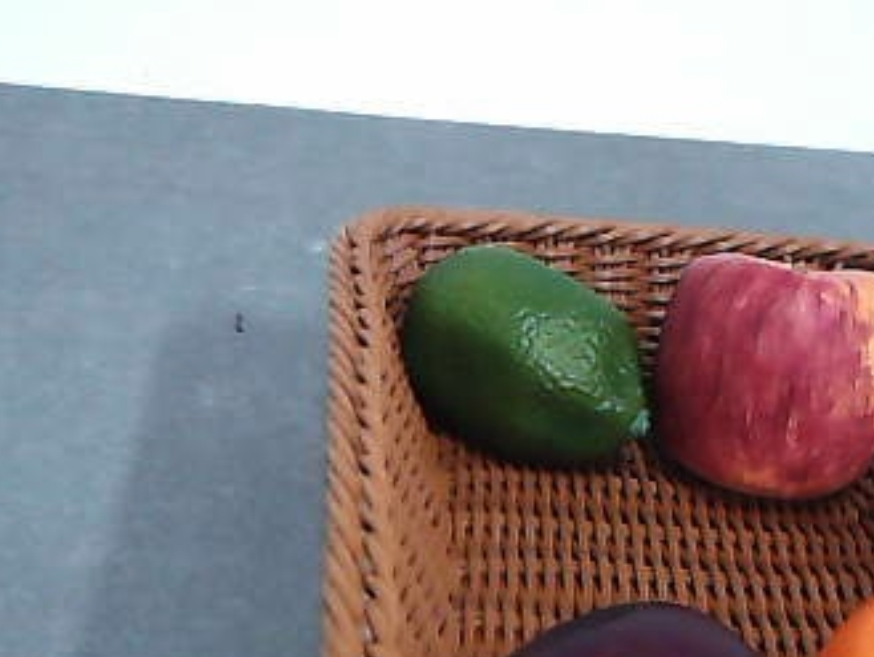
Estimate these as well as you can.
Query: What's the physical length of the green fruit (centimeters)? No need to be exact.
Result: 8 centimetres.
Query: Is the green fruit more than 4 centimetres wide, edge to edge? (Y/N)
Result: Y.
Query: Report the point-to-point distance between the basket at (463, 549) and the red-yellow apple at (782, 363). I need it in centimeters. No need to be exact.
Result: 10 centimetres.
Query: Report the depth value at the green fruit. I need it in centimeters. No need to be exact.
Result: 35 centimetres.
